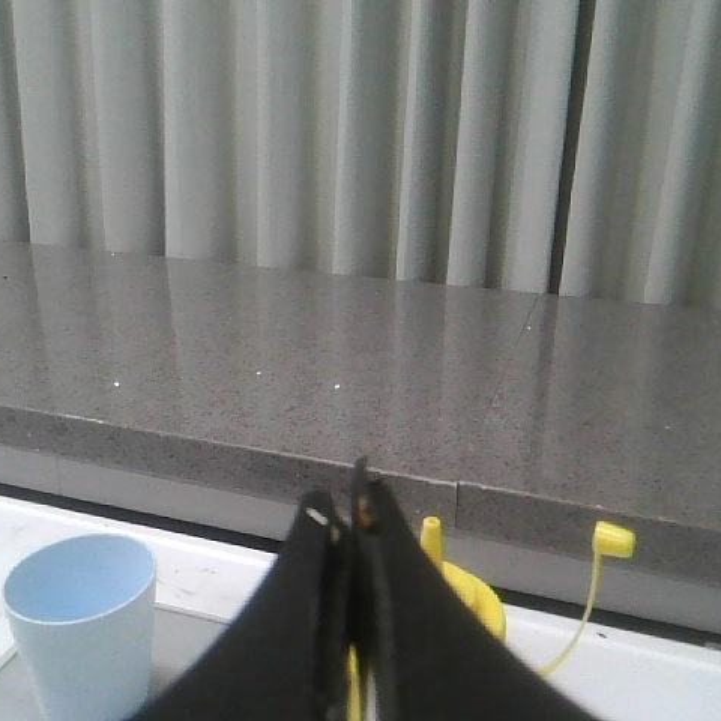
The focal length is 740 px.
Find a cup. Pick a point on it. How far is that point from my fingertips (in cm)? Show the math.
Where the fingertips would meet: pixel (353, 546), depth ~ 11.7 cm
Cup: pixel (80, 597), depth ~ 40.7 cm
Forward = object depth - fingertip depth = 40.7 - 11.7 = 29.0 cm
Right of the fingertips ~ -14.2 cm
Down from the fingertips ~ 10.7 cm
Total distance = sqrt(forward**2 + right**2 + down**2) = sqrt(29.0**2 + (-14.2)**2 + 10.7**2) = 34.0 cm
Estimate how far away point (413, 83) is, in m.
1.057
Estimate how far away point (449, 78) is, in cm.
107.6
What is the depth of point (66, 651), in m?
0.349
